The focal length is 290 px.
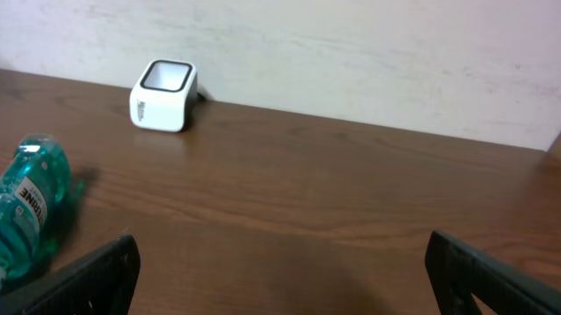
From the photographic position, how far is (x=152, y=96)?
0.429 m

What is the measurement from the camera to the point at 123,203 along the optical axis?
1.061ft

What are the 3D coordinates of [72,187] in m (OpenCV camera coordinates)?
(-0.244, 0.035, 0.332)

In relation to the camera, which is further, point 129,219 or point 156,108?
point 156,108

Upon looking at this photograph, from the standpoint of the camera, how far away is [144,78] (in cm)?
45.0

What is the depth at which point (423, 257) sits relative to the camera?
31.8cm

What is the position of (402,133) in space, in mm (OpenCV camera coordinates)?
(251, -49, 591)

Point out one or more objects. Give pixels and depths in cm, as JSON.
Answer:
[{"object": "bottle", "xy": [28, 206], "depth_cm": 23.9}, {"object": "scanner", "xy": [162, 83], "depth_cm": 46.4}]

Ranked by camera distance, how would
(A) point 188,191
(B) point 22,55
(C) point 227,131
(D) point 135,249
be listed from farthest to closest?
(B) point 22,55, (C) point 227,131, (A) point 188,191, (D) point 135,249

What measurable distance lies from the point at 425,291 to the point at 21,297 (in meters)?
0.313

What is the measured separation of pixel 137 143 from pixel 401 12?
478 mm

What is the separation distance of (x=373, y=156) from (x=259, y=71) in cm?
26.4

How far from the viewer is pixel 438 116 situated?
575 millimetres

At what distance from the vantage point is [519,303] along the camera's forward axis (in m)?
0.062

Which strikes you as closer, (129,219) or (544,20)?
(129,219)

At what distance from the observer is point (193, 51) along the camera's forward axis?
0.536 metres

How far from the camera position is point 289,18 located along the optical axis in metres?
0.494

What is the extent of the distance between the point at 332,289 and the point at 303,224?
0.083 metres
